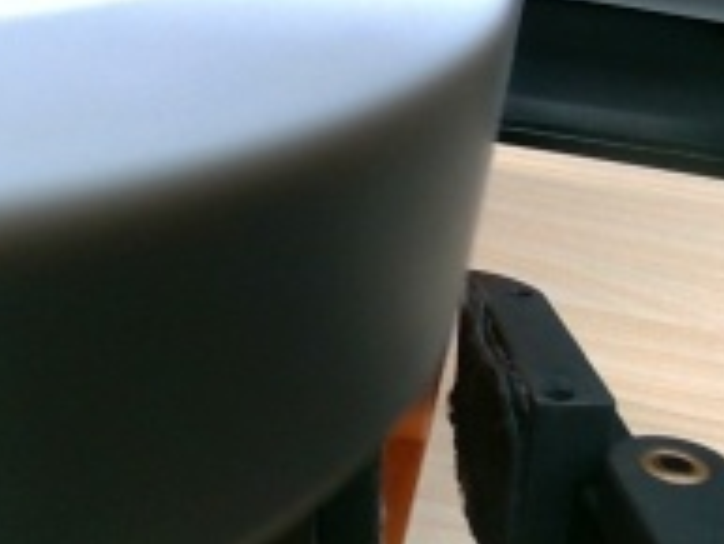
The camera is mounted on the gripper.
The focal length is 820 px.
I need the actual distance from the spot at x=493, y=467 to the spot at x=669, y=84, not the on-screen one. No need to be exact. ~105 centimetres
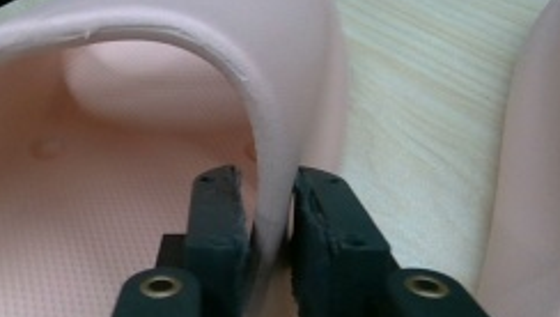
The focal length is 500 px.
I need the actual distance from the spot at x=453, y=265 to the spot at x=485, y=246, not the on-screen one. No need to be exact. ~1 centimetre
